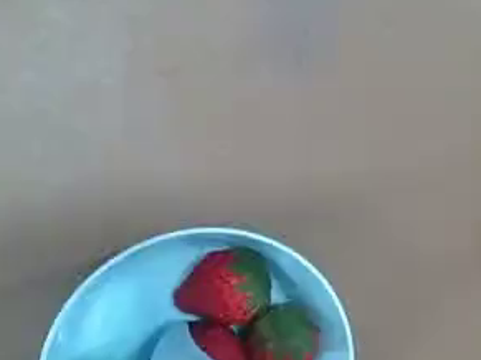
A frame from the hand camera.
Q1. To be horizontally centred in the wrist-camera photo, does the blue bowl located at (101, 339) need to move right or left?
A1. Right

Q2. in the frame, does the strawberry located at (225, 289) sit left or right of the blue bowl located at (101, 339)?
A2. Right

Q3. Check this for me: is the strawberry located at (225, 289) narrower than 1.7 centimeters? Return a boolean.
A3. False

